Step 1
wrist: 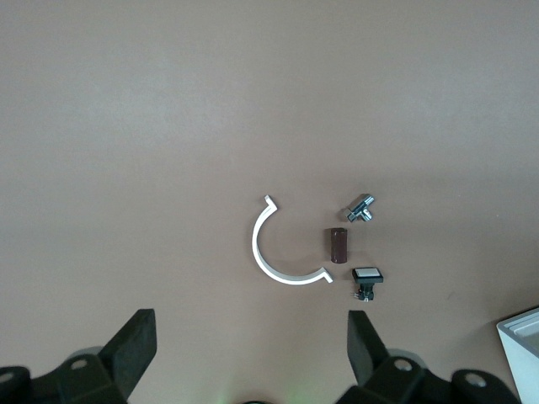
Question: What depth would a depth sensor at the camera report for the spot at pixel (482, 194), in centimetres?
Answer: 59.7 centimeters

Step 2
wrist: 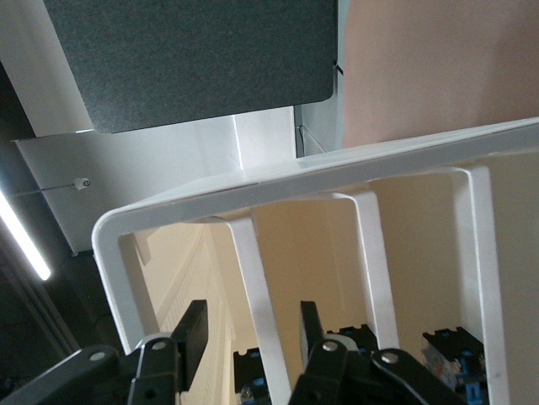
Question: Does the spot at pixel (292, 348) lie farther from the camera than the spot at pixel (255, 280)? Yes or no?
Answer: yes

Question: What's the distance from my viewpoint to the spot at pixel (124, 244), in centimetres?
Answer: 15.8 centimeters

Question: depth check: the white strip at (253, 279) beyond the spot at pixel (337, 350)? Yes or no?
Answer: yes

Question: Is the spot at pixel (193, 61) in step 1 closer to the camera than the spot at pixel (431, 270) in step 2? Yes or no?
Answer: no

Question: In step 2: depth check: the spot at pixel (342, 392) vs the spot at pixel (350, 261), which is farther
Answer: the spot at pixel (350, 261)

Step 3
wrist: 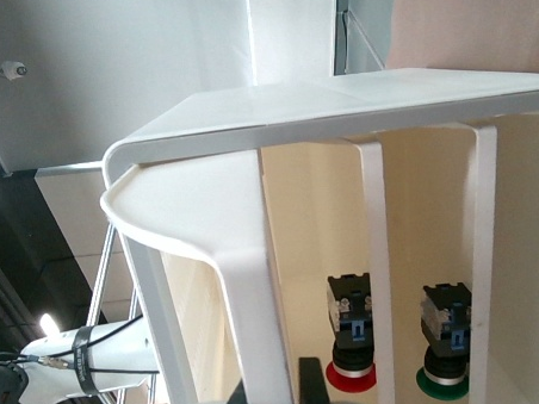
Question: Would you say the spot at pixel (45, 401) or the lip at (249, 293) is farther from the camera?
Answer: the spot at pixel (45, 401)

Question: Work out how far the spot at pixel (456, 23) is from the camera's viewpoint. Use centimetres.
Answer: 46.9 centimeters

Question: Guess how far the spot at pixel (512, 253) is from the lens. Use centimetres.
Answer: 30.2 centimeters

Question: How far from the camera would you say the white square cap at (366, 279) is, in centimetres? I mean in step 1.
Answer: 59.5 centimeters

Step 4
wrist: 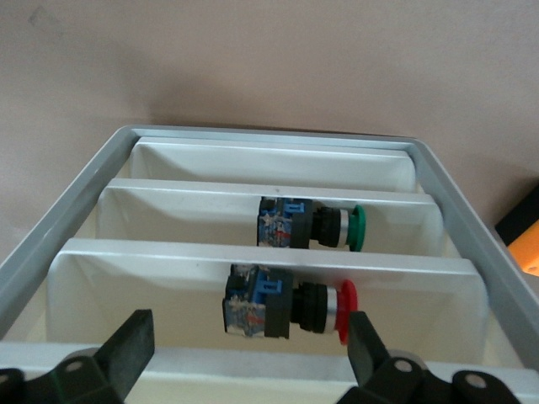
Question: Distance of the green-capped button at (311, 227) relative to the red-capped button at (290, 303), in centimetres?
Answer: 6.6 centimeters

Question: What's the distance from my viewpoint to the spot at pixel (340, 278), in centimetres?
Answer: 19.7 centimeters

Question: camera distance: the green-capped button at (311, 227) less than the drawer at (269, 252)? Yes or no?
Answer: no

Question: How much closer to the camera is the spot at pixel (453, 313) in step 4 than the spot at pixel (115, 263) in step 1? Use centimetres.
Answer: 41.3 centimeters

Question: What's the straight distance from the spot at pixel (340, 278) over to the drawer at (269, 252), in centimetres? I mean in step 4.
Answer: 4.5 centimeters

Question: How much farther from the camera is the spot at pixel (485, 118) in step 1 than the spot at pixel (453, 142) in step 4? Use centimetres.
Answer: 26.3 centimeters

